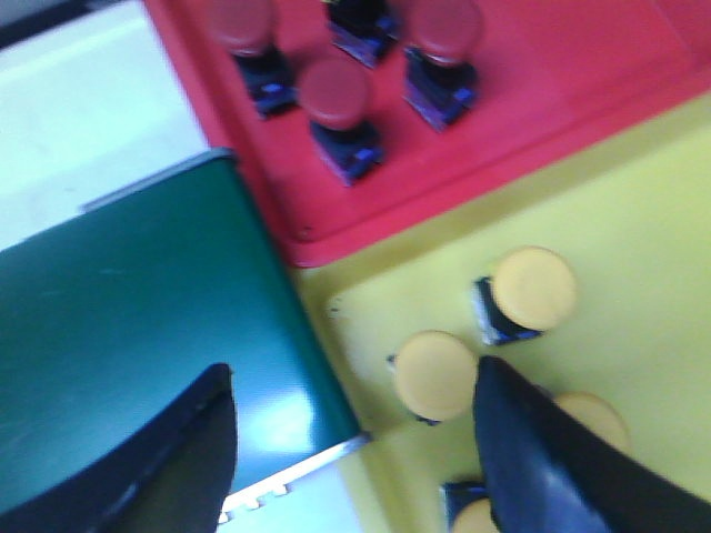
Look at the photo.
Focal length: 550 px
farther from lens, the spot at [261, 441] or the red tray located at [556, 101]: The red tray located at [556, 101].
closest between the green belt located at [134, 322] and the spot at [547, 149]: The green belt located at [134, 322].
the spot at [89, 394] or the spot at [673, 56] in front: The spot at [89, 394].
